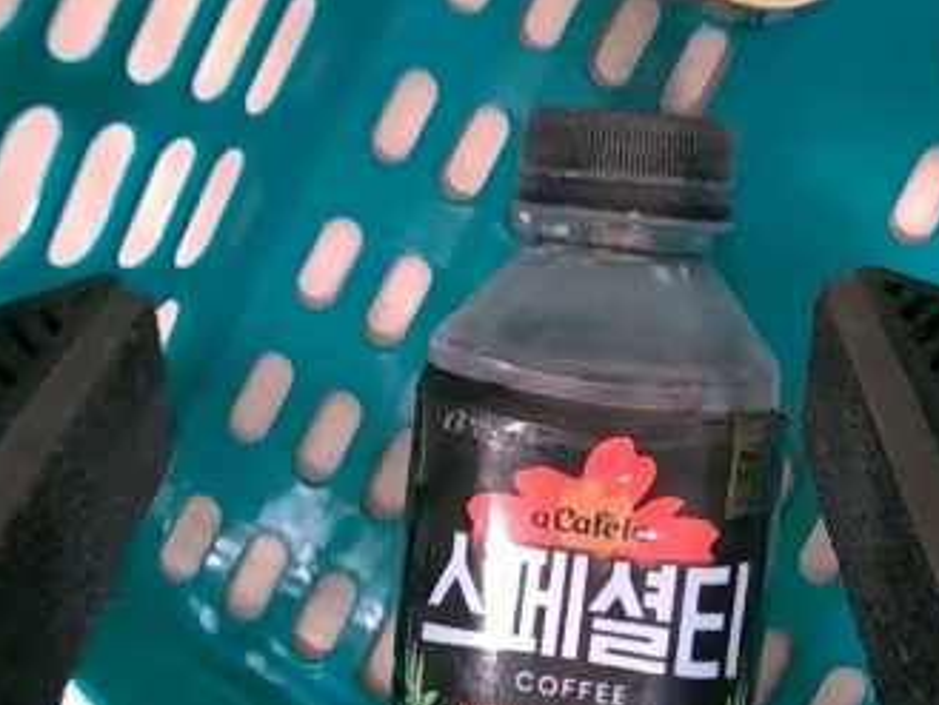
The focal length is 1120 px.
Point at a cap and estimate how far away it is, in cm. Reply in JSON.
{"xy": [586, 158], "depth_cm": 19.0}
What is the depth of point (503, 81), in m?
0.248
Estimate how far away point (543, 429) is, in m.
0.177
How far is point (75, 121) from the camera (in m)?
0.170
